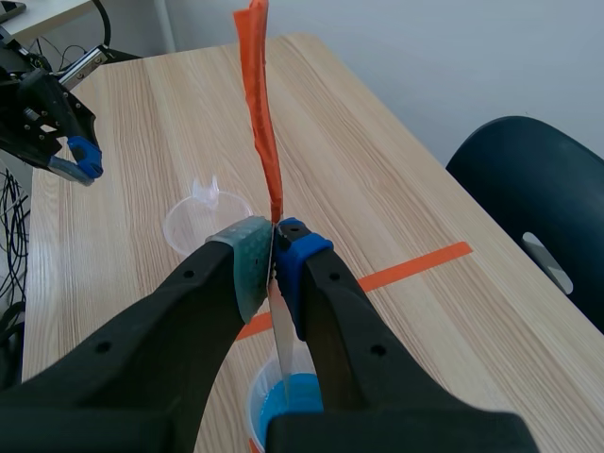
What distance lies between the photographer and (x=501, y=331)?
415 mm

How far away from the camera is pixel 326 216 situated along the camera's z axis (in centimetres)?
52.5

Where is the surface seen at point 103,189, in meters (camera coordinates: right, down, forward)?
(-0.309, -0.053, 0.552)

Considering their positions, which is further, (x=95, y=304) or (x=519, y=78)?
(x=519, y=78)

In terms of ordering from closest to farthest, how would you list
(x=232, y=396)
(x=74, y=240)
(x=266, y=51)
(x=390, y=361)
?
(x=390, y=361) < (x=232, y=396) < (x=74, y=240) < (x=266, y=51)

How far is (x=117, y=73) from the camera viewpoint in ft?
2.51

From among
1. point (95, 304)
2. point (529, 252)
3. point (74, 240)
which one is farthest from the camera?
point (529, 252)

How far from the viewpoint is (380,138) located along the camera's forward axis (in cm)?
64.0

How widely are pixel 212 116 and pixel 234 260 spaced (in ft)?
2.06

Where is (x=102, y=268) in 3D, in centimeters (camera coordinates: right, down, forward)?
(-26.0, 5.6, 46.3)

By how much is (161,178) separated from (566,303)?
1.890 feet

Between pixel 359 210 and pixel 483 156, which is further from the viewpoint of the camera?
pixel 483 156

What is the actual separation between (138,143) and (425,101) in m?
0.78

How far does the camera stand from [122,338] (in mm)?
65

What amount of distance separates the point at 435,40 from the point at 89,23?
125.5 centimetres

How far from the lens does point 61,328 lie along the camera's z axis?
412 millimetres

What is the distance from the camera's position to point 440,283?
0.46 m

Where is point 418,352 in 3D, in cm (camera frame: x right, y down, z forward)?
(12.0, 13.9, 39.9)

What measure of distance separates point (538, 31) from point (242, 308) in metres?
0.98

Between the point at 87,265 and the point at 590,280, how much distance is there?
0.65 meters

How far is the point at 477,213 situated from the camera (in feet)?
1.74

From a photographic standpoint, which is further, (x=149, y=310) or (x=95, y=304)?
(x=95, y=304)

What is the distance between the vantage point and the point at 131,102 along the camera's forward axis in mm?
698
